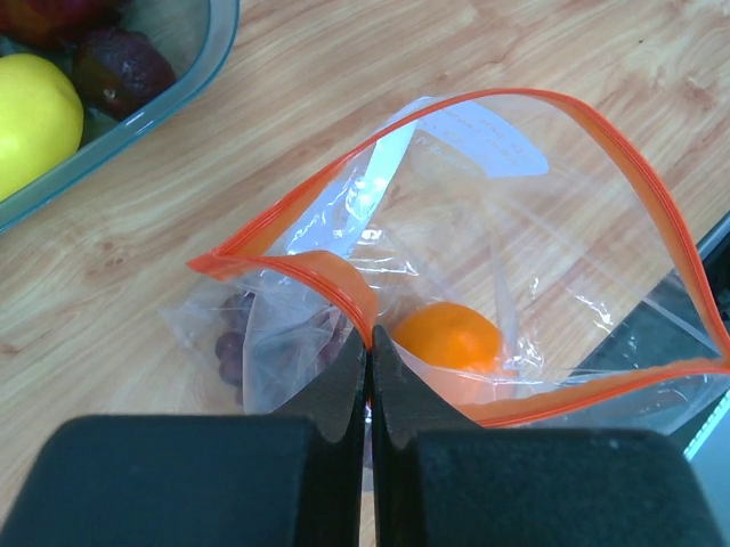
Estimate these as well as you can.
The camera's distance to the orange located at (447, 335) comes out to 287 millimetres.
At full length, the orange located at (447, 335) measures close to 71 millimetres.
